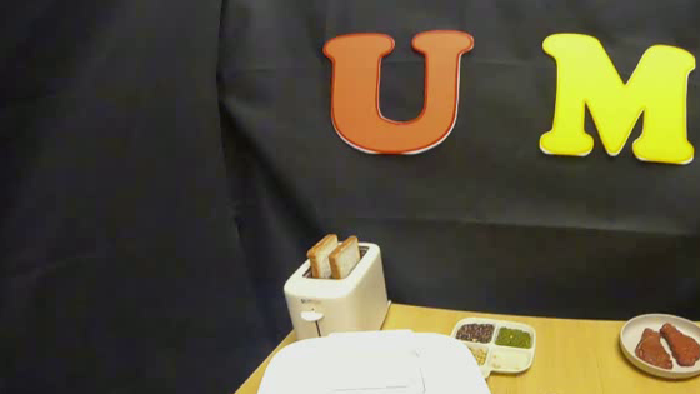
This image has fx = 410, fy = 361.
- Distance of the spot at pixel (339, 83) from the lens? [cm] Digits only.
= 82.2
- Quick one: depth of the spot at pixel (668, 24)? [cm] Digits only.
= 54.8
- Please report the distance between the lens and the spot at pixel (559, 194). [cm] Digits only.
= 70.9
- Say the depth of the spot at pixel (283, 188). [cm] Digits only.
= 90.6
